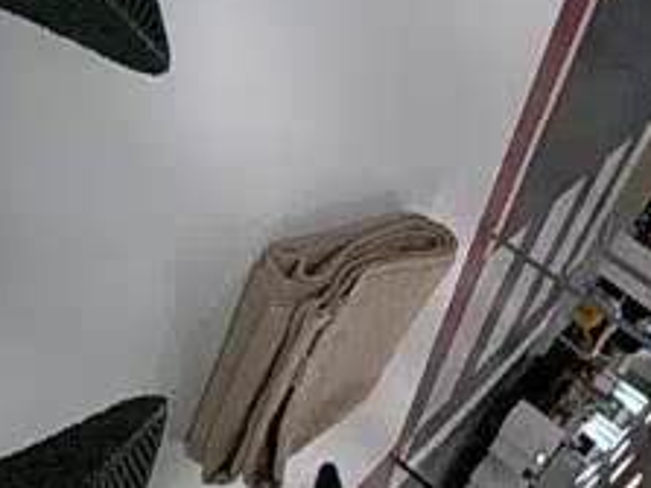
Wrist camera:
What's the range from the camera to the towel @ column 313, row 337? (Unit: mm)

390 mm

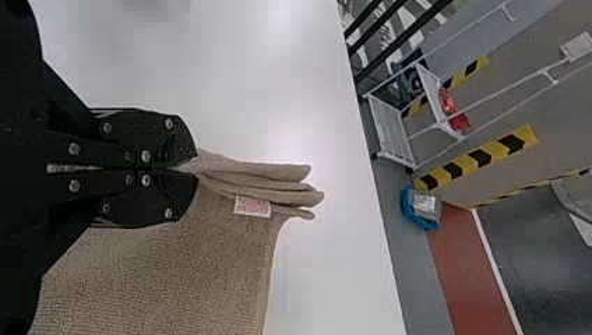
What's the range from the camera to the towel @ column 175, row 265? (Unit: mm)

262 mm

